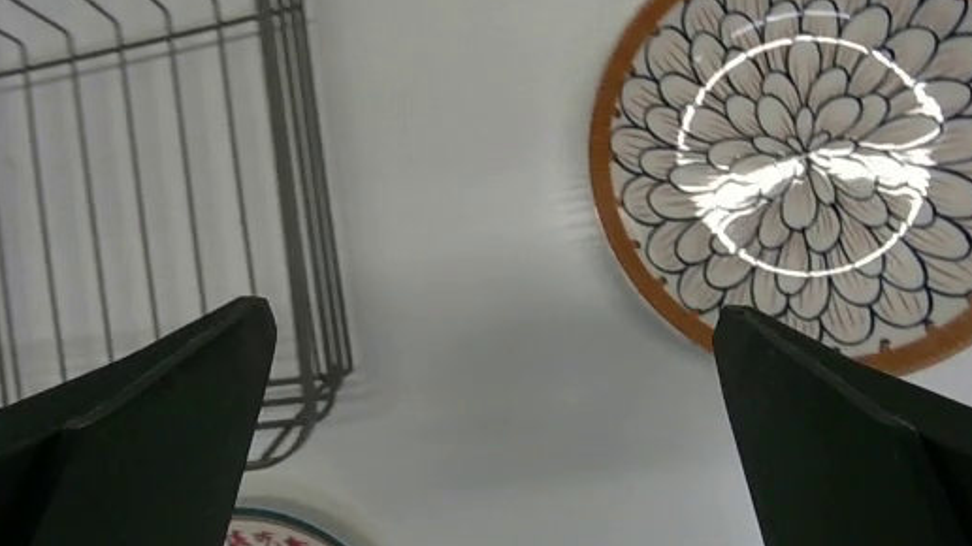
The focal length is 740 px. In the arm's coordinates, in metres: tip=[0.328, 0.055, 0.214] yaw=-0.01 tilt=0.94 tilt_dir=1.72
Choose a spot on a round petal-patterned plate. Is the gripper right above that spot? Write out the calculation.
Round petal-patterned plate: pixel (833, 145)
Where the gripper would land: (588, 284)
Gap right in the image ≈ 0.118 m
Gap up in the image ≈ 0.066 m
Image right, in the arm's axes = (cos(yaw), sin(yaw)) = (cos(-0.01), sin(-0.01)) = (1.000, -0.010)
Image up, in the arm's axes = (-sin(yaw), cos(yaw)) = (0.010, 1.000)
Move = gap right · image right + gap up · image up = 0.118 · (1.000, -0.010) + 0.066 · (0.010, 1.000) = (0.119, 0.065) m
Target = tip + move = (0.328, 0.055) + (0.119, 0.065) = (0.447, 0.120) m
Length of the move = √(0.119² + 0.065²) = 0.136 m
Lined up (within 0.02 m)? 0.136 ≥ 0.02, so no
